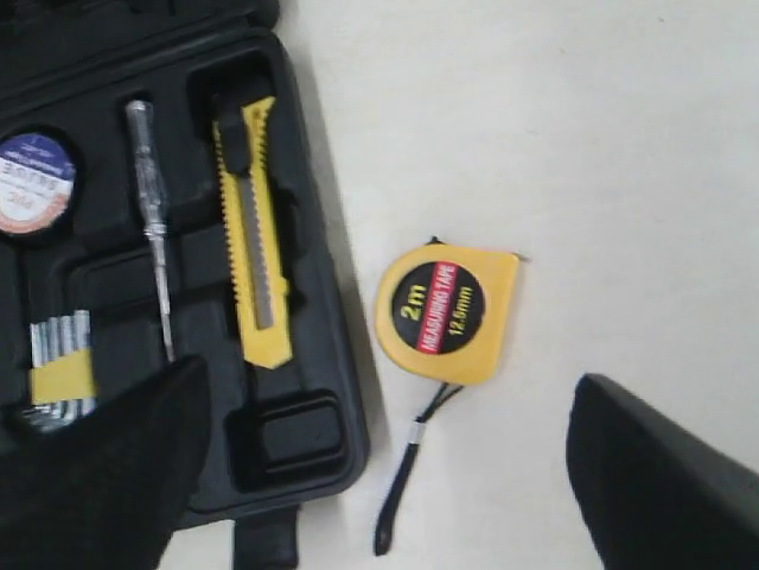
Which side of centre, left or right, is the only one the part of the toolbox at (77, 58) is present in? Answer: left
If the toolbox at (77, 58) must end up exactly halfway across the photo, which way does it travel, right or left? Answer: right
